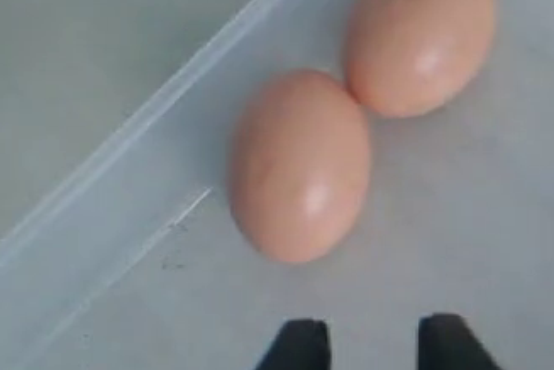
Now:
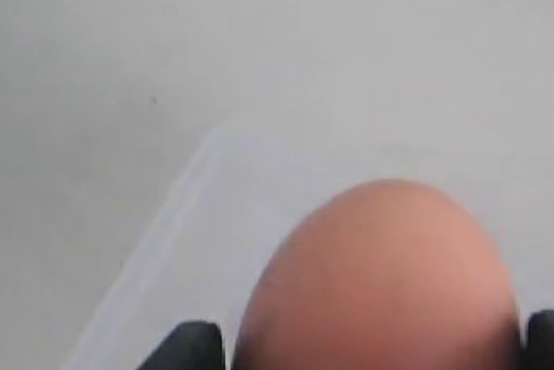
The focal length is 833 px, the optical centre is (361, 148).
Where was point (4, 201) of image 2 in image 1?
out of view
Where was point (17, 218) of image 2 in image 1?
out of view
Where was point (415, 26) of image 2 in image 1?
out of view
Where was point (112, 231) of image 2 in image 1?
out of view
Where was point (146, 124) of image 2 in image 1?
out of view
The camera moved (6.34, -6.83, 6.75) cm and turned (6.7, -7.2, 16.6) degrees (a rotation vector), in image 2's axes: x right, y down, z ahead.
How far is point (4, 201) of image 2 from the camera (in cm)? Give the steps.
Match in image 1: out of view, so can't triangulate
Depth: about 27.7 cm
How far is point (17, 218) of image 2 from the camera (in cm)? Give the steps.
Match in image 1: out of view, so can't triangulate
Depth: about 27.3 cm
